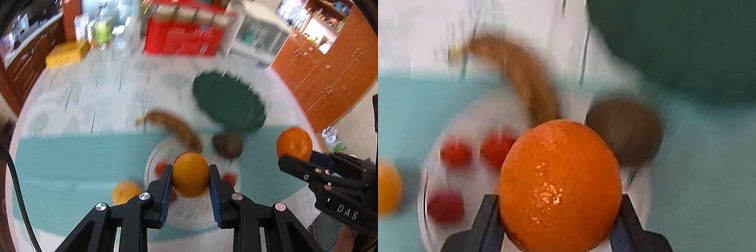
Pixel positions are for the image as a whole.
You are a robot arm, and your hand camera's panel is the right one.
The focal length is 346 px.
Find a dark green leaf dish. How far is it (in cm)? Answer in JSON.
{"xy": [696, 28], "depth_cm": 33.6}
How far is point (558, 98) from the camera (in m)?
0.329
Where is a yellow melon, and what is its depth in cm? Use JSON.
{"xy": [380, 190], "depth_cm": 26.5}
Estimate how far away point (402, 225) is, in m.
0.289
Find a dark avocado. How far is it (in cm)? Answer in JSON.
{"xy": [625, 133], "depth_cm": 24.7}
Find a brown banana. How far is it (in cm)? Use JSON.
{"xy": [521, 70], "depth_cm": 30.9}
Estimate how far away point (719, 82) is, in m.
0.297
